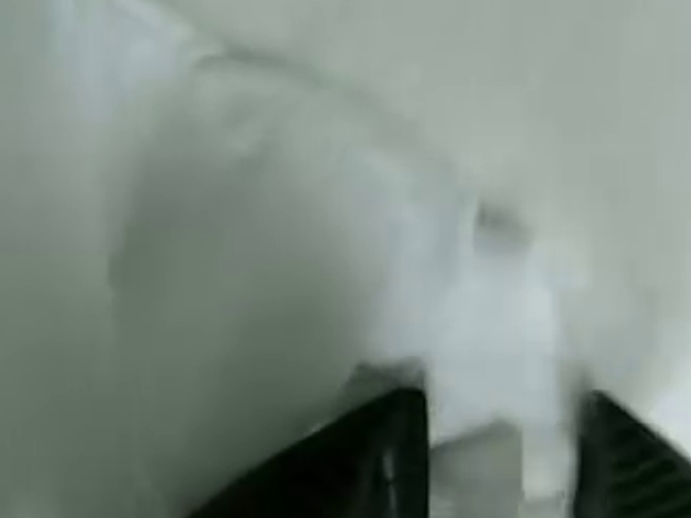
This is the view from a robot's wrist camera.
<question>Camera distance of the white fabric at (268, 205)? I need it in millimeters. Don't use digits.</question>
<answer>One hundred twenty-two millimetres.</answer>
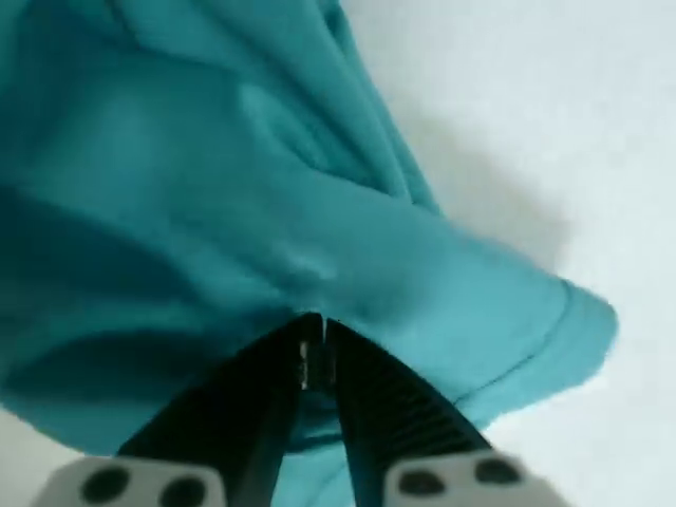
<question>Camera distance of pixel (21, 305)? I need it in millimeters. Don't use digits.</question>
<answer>One hundred thirty-one millimetres.</answer>
